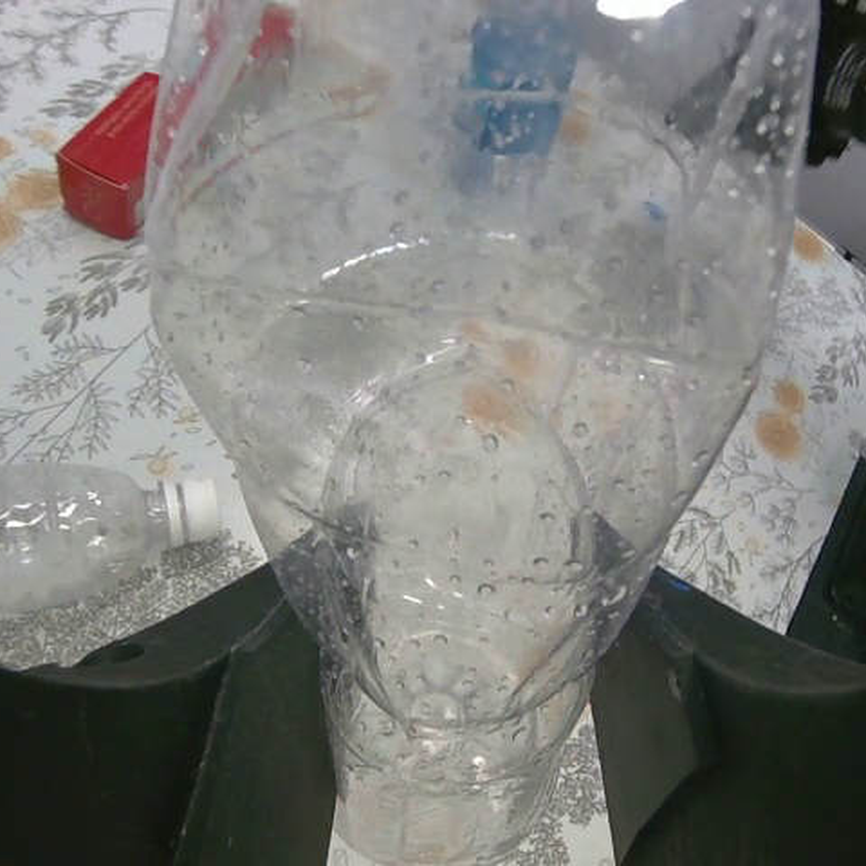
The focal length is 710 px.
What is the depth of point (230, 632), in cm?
8.3
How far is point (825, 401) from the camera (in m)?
0.550
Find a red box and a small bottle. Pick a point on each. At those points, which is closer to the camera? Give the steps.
Red box: at (103, 157), depth ≈ 38.0 cm
Small bottle: at (11, 540), depth ≈ 28.1 cm
Depths: 28.1 < 38.0
Answer: small bottle
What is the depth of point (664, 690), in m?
0.074
